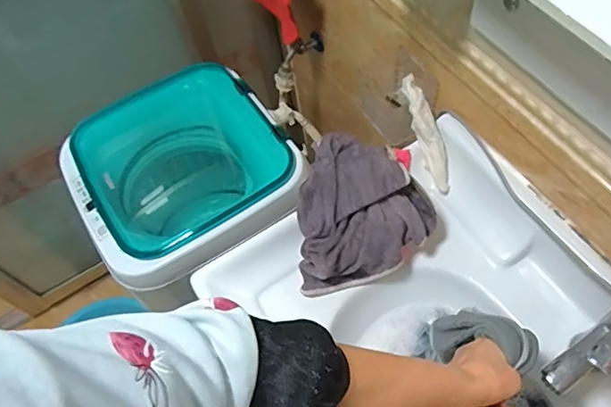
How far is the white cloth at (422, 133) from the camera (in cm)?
81.5
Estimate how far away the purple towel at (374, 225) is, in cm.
75.3
